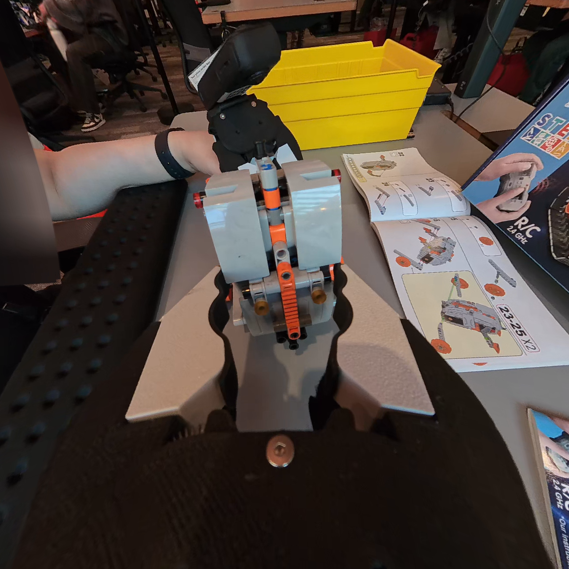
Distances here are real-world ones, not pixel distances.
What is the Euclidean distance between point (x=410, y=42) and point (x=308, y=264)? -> 412.9 cm
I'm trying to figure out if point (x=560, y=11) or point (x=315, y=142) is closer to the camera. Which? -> point (x=315, y=142)
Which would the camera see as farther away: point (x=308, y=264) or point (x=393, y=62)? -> point (x=393, y=62)
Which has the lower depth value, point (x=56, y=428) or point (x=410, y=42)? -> point (x=56, y=428)
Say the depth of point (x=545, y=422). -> 16.3 cm
